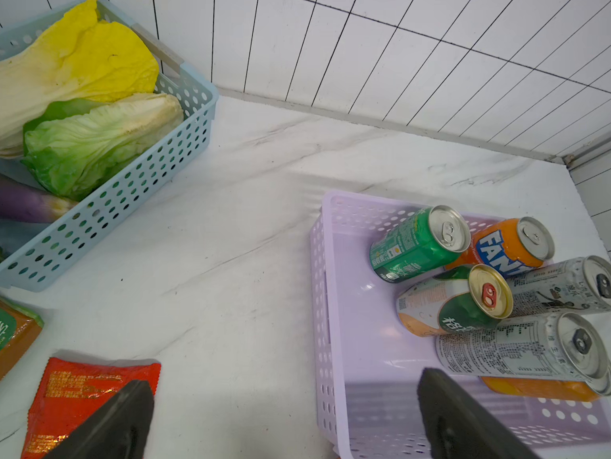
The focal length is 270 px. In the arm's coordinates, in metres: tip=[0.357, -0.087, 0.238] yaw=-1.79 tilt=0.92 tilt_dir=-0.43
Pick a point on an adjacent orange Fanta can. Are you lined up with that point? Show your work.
Adjacent orange Fanta can: at (514, 244)
Going straight down, the gripper lands at: (215, 373)
Gap right in the picture ≈ 0.324 m
Gap up in the picture ≈ 0.126 m
Picture right, in the arm's axes = (cos(yaw), sin(yaw)) = (cos(-1.79), sin(-1.79)) = (-0.217, -0.976)
Picture up, in the arm's axes = (-sin(yaw), cos(yaw)) = (0.976, -0.217)
Move = gap right × picture right + gap up × picture up = 0.324 × (-0.217, -0.976) + 0.126 × (0.976, -0.217) = (0.053, -0.344) m
New position = tip + move = (0.357, -0.087) + (0.053, -0.344) = (0.410, -0.431) m
Length of the move = √(0.053² + (-0.344)²) = 0.348 m
Lined up (within 0.02 m)? 0.348 ≥ 0.02, so no
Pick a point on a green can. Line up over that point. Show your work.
Green can: at (429, 239)
Going straight down, the gripper lands at: (215, 373)
Gap right in the picture ≈ 0.206 m
Gap up in the picture ≈ 0.120 m
Picture right, in the arm's axes = (cos(yaw), sin(yaw)) = (cos(-1.79), sin(-1.79)) = (-0.217, -0.976)
Picture up, in the arm's axes = (-sin(yaw), cos(yaw)) = (0.976, -0.217)
Move = gap right × picture right + gap up × picture up = 0.206 × (-0.217, -0.976) + 0.120 × (0.976, -0.217) = (0.072, -0.227) m
New position = tip + move = (0.357, -0.087) + (0.072, -0.227) = (0.429, -0.314) m
Length of the move = √(0.072² + (-0.227)²) = 0.238 m
Lined up already (within 0.02 m)? 0.238 ≥ 0.02, so no
